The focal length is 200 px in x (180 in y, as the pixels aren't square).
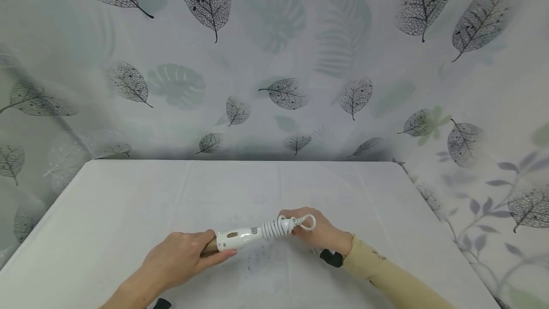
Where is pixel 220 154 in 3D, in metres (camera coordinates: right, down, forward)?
(-0.190, -0.001, 0.730)

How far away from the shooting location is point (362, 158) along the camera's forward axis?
2.582 ft

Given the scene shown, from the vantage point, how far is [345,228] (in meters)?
0.517

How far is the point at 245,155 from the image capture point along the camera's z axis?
744 millimetres

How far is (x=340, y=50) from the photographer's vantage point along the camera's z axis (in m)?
0.473

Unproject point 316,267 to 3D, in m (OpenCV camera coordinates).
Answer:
(0.099, 0.282, 0.456)

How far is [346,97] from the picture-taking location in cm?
55.9

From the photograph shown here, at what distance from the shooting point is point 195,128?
2.093 ft

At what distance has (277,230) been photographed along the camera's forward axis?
0.349 metres

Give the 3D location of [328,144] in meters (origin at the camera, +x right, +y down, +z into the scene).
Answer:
(0.197, -0.040, 0.719)

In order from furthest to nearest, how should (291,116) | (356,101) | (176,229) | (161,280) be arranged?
(291,116) > (356,101) > (176,229) > (161,280)

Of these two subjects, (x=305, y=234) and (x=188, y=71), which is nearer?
(x=305, y=234)

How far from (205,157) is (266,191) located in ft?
0.967

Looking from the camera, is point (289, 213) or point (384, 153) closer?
point (289, 213)

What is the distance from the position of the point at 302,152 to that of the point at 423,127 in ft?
1.251

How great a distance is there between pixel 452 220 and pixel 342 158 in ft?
1.199

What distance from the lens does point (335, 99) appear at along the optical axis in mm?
575

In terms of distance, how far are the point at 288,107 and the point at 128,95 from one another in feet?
1.381

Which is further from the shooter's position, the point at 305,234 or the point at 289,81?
the point at 289,81

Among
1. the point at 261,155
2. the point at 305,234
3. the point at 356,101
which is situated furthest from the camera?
the point at 261,155

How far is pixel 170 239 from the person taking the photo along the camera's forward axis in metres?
0.327

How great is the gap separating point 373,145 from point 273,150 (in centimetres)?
36.8

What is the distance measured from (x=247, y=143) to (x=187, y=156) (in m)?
0.223
